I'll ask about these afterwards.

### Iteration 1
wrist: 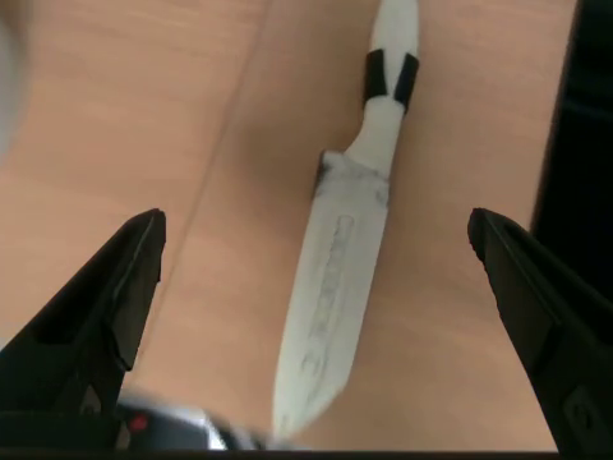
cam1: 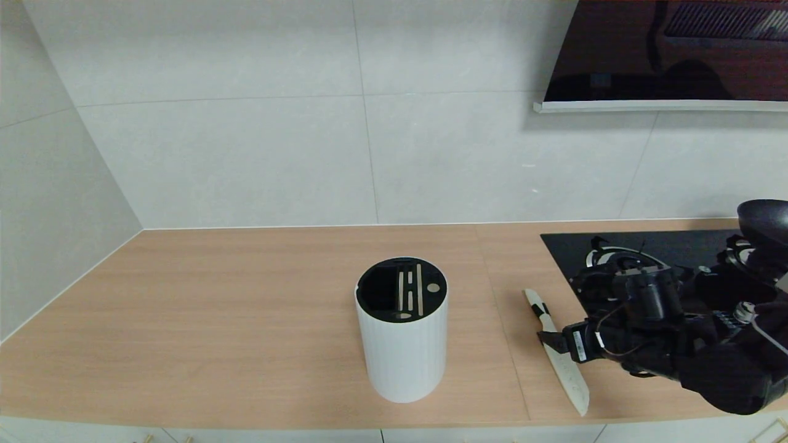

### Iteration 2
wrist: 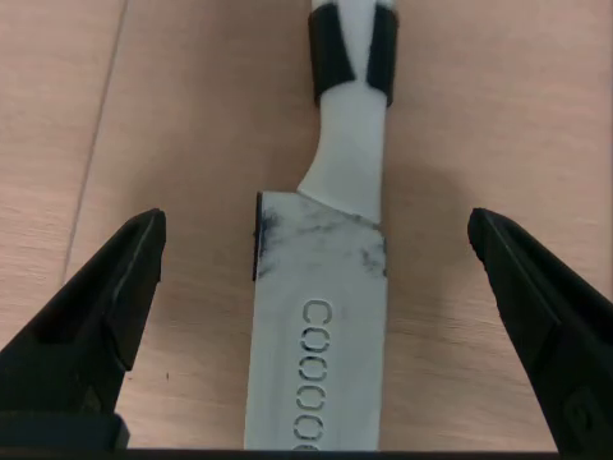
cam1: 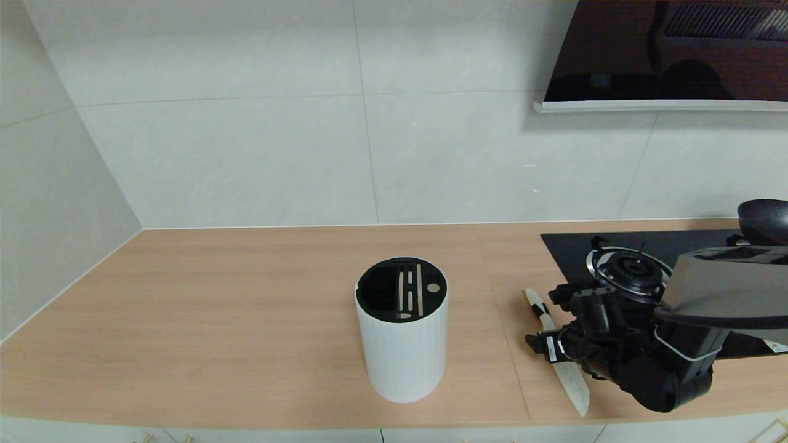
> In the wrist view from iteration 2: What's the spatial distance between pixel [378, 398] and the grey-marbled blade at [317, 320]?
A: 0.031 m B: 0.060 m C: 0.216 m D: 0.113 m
A
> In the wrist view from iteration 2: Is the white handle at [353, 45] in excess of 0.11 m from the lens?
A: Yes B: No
A
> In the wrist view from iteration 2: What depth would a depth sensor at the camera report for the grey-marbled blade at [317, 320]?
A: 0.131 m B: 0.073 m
A
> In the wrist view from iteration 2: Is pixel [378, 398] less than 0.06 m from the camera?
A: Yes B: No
B
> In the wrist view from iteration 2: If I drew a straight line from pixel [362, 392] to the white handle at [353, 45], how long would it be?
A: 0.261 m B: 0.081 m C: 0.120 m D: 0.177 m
C
